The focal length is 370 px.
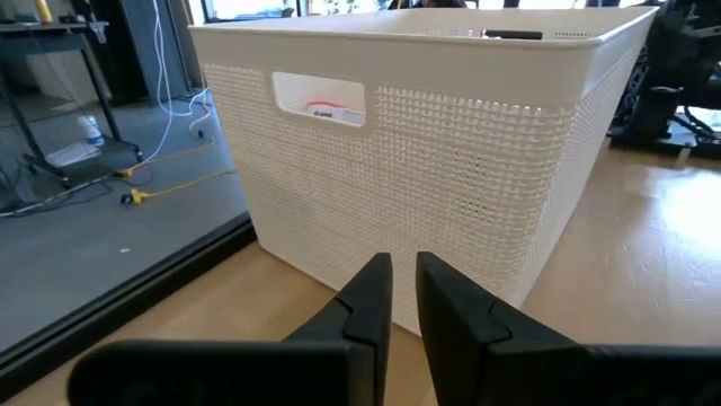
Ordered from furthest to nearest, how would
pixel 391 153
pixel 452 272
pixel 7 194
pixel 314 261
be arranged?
pixel 7 194
pixel 314 261
pixel 391 153
pixel 452 272

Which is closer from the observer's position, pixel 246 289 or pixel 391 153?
pixel 391 153

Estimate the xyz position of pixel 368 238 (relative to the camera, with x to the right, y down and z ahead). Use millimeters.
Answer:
(3, 21, 237)

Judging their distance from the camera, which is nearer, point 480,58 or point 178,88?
point 480,58

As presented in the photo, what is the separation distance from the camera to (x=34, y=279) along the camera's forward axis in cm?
168.1

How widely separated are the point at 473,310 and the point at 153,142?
3.779 m

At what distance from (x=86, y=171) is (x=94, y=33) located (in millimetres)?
934

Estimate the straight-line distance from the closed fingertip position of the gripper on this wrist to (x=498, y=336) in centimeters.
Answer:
5.2

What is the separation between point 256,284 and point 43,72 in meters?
3.731

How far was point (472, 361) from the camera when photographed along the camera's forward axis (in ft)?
0.205

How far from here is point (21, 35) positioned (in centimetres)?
218.2

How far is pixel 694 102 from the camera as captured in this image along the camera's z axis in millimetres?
576

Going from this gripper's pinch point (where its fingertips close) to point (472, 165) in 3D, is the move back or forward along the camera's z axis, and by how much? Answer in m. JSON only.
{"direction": "forward", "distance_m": 0.047}

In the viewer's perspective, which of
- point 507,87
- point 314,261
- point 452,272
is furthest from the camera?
point 314,261

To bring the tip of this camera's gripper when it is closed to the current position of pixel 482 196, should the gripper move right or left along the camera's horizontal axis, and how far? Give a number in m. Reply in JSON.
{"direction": "right", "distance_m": 0.043}

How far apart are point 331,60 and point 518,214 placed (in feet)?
0.371

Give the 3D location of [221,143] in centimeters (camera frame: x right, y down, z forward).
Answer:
(-126.5, -55.9, 322.8)

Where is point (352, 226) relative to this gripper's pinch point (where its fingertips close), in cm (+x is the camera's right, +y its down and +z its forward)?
(-1.8, -0.6, 13.2)

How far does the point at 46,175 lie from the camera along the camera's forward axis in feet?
8.695

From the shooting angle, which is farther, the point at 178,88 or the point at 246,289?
the point at 178,88

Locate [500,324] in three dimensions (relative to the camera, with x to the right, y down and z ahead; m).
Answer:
(0.024, 0.020, 0.063)

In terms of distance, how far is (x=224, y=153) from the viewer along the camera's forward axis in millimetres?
3011

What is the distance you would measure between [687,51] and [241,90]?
561 mm

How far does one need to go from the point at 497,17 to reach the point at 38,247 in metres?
2.414

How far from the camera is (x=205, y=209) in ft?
7.310

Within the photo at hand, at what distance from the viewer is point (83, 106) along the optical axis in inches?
126.01

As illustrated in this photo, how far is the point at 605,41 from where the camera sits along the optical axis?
0.413ft
